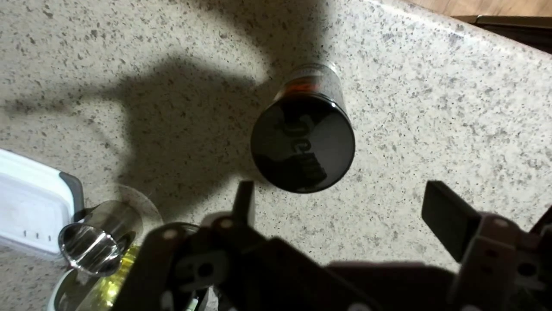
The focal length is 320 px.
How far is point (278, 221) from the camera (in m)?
0.52
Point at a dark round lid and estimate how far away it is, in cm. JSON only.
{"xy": [303, 144], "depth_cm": 23.0}
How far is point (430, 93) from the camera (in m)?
0.41
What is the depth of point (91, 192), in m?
0.55
